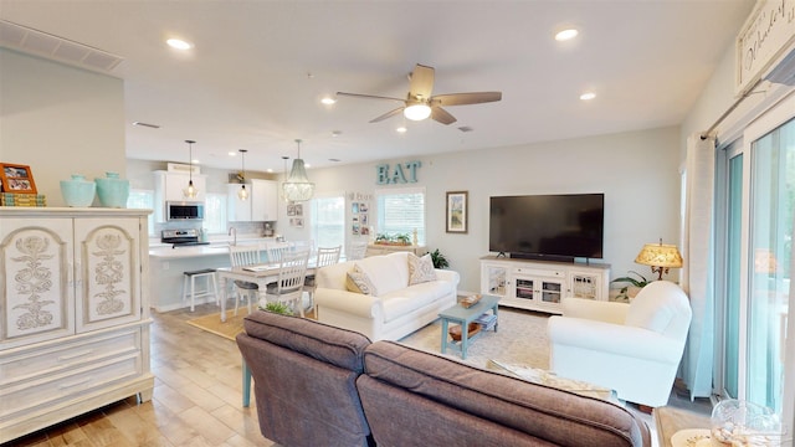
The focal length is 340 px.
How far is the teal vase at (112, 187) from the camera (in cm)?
265.6
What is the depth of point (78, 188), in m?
2.44
